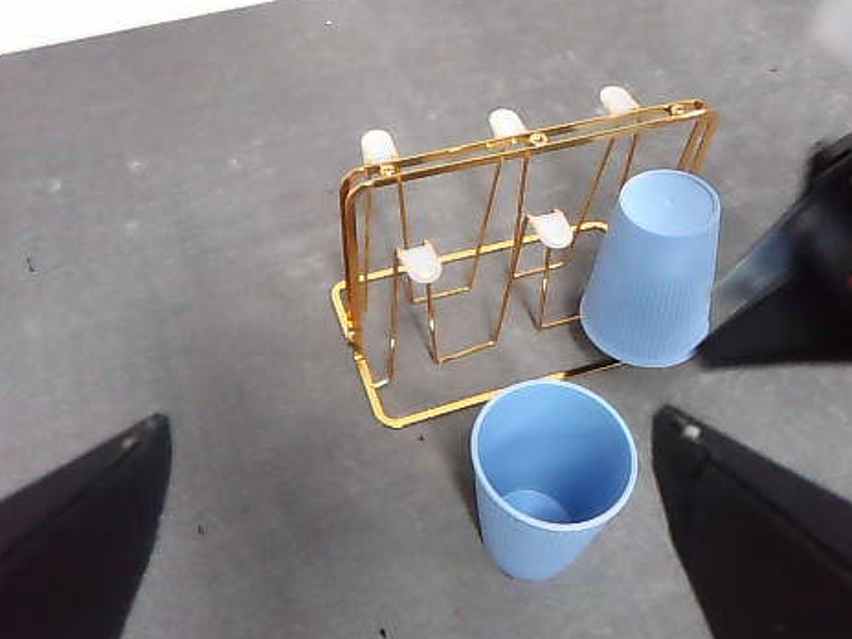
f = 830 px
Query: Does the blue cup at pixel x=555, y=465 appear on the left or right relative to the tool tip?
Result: I'd say right.
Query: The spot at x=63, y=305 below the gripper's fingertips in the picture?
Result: No.
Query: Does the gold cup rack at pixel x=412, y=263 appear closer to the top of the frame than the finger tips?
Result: Yes.
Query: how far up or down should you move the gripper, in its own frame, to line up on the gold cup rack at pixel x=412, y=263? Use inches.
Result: Move 3.3 inches down.
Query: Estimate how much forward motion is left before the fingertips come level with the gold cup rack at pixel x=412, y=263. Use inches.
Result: It's 12.3 inches.
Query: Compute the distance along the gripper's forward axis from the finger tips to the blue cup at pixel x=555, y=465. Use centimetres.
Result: The blue cup at pixel x=555, y=465: 29.7 centimetres.
